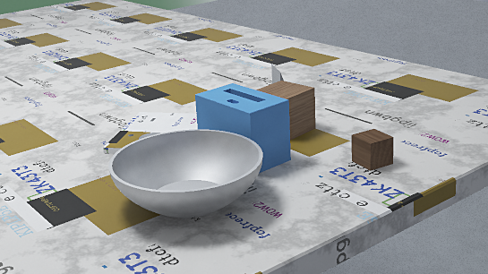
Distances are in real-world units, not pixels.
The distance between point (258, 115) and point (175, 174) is 0.109 m.
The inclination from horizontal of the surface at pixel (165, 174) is 38 deg.
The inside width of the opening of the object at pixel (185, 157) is 0.146 m.
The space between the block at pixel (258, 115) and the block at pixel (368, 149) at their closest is 0.067 m.
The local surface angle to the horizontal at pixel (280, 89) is 0 deg.
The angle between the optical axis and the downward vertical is 68 deg.
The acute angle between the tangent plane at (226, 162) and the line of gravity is 44 deg.
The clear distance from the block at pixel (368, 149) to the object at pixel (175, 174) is 0.117 m.
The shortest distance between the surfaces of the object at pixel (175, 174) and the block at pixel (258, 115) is 0.008 m.
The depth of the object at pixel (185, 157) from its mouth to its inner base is 0.043 m.
